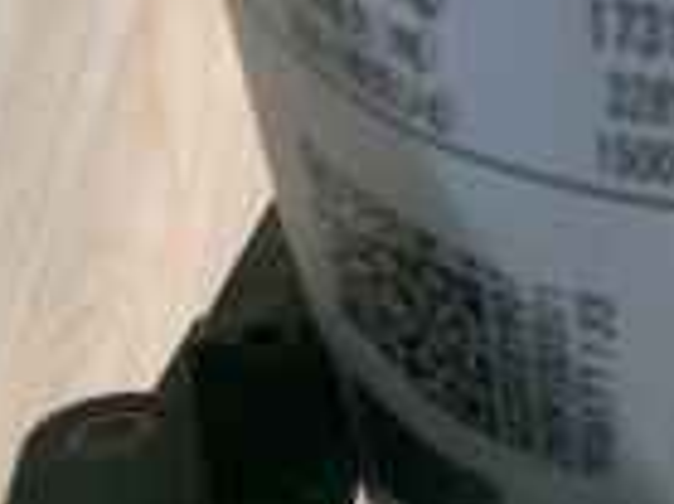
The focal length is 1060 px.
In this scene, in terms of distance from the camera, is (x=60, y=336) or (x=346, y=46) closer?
(x=346, y=46)

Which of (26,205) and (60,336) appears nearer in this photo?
(26,205)

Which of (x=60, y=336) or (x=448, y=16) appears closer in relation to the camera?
(x=448, y=16)

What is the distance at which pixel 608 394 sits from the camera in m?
0.064

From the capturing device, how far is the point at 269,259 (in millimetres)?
93

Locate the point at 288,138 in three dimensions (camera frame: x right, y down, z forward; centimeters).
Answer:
(-0.3, -0.7, 6.8)

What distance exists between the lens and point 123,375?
0.296 meters

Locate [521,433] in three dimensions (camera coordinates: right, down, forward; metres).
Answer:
(0.013, 0.012, 0.071)

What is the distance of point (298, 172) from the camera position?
0.229 feet

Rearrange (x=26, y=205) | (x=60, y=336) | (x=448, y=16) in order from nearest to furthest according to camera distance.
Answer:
(x=448, y=16), (x=26, y=205), (x=60, y=336)

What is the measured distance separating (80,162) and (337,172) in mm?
190

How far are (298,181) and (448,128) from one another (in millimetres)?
17

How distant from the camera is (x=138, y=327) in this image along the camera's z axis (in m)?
0.291

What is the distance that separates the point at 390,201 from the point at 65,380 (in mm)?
229

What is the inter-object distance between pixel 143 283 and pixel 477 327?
0.744ft

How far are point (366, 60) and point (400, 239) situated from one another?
0.013 metres

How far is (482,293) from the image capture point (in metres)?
0.064

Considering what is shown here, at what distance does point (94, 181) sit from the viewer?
0.253 metres

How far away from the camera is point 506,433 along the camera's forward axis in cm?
7.1

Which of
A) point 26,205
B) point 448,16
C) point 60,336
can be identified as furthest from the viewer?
point 60,336

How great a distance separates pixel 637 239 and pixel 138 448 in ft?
0.117

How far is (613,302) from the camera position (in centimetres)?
5.9

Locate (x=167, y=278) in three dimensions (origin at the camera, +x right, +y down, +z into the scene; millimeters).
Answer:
(-44, 7, 291)
